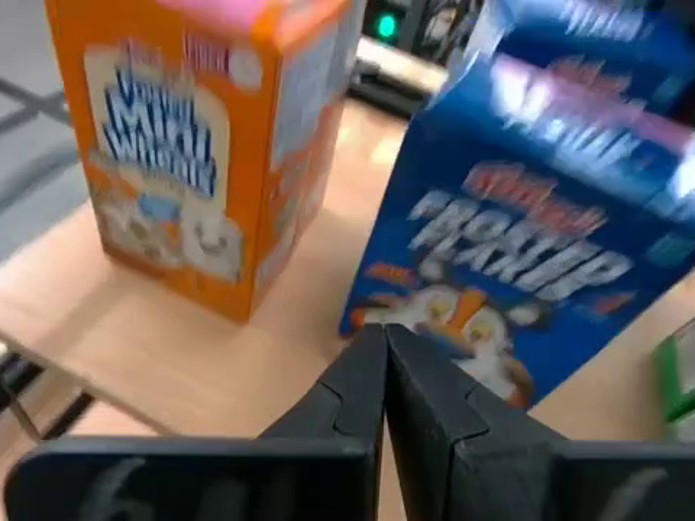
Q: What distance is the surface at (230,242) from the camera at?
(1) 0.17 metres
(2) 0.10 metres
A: 1
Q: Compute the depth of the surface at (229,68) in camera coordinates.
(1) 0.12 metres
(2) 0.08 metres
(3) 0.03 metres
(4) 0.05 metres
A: 1
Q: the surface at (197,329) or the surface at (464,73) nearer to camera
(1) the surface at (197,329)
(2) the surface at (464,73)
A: 2
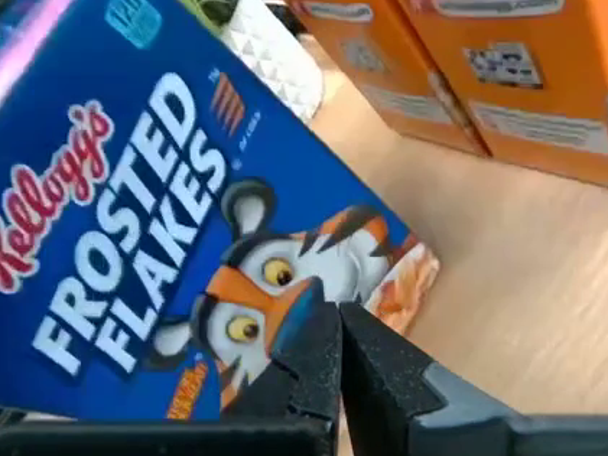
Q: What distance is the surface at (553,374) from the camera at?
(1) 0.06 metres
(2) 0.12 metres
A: 2
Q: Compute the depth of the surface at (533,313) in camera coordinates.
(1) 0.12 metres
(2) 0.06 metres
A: 1
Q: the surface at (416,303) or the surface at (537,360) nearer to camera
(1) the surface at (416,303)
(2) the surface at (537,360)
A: 2
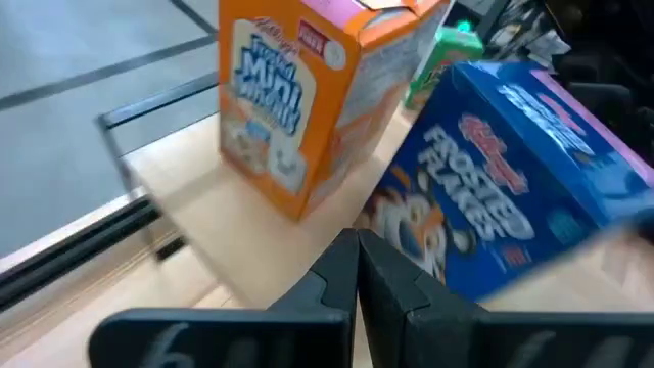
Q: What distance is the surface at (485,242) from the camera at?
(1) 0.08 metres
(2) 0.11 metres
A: 2
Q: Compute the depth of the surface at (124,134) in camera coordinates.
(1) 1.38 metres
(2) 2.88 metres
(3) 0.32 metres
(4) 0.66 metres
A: 1
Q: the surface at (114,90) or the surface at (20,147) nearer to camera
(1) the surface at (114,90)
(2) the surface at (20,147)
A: 2
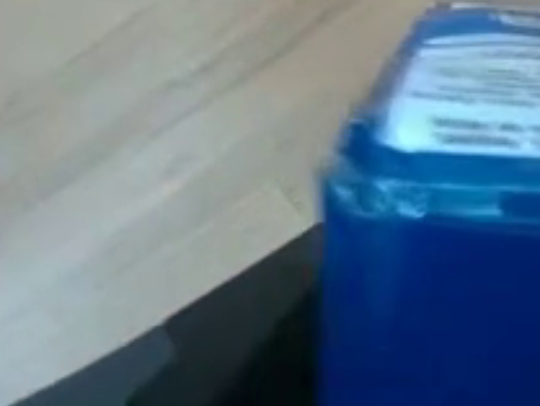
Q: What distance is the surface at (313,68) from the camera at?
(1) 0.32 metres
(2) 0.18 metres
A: 2
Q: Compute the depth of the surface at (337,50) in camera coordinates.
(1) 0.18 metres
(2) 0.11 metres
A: 1
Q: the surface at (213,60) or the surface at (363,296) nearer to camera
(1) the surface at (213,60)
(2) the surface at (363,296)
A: 2
